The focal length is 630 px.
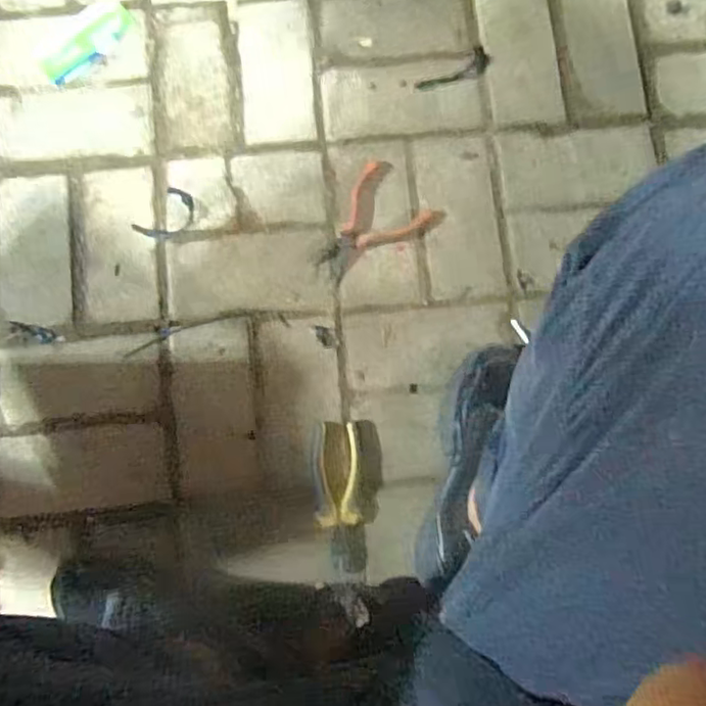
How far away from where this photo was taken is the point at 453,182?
0.741 metres

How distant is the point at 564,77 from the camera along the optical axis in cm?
76.4

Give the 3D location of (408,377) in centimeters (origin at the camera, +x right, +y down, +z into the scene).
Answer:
(5.9, 2.6, 72.0)

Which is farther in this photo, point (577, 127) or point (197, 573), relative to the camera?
point (577, 127)

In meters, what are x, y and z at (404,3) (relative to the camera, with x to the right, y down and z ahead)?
(0.061, -0.428, 0.751)

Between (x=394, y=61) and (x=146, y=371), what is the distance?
0.468 metres

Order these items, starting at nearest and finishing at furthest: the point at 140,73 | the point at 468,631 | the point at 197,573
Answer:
the point at 468,631, the point at 197,573, the point at 140,73

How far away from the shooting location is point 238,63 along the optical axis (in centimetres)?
72.7

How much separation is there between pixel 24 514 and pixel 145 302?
26.1 cm

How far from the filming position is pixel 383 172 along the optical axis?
73.2 centimetres

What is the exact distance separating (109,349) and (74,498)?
16.3 centimetres

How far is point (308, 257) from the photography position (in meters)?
0.720

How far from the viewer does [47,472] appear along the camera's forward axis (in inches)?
26.24

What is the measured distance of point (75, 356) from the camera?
0.679 meters

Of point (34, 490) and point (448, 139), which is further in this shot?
point (448, 139)

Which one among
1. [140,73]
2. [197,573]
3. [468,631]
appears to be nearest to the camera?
[468,631]

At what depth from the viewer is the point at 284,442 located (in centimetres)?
69.9

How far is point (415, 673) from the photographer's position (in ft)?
1.249

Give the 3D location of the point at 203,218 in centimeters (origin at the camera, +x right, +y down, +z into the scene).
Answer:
(-17.3, -15.6, 70.4)

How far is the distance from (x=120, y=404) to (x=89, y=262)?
0.166m

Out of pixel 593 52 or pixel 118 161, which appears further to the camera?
pixel 593 52

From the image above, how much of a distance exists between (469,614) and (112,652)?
21.7 cm

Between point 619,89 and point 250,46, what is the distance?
0.446 meters
